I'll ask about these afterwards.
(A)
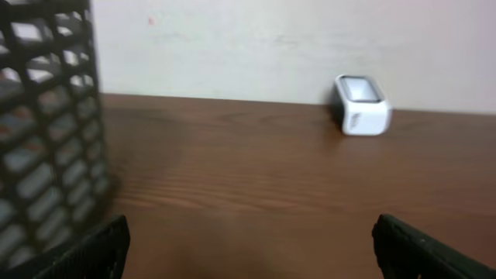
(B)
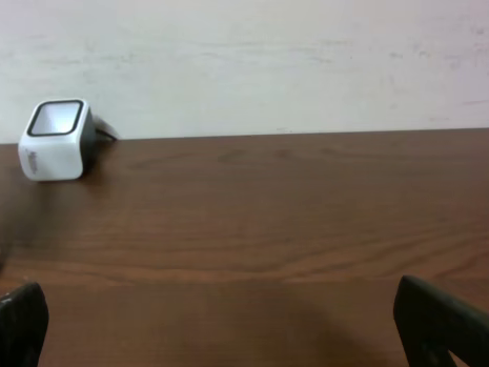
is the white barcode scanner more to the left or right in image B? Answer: Left.
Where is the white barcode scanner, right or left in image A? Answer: Right.
